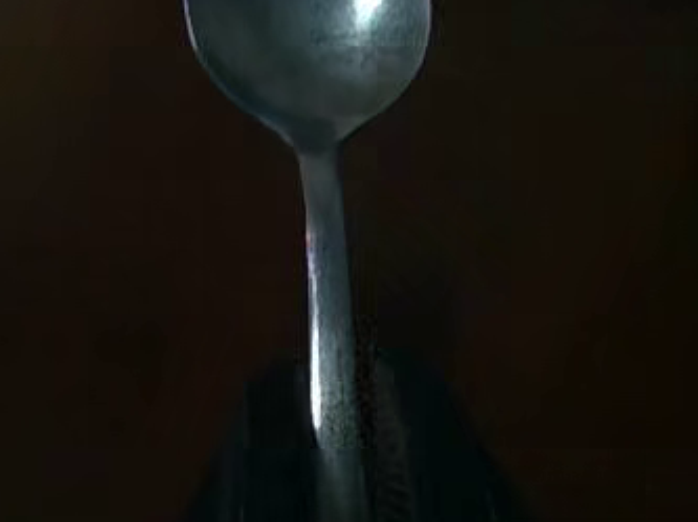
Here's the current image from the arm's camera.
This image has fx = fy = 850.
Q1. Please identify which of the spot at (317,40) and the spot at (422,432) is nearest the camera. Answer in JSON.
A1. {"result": "spot at (422,432)"}

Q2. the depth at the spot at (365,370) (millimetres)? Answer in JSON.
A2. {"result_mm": 96}

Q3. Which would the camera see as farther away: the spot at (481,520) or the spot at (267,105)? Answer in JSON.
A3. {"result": "spot at (267,105)"}

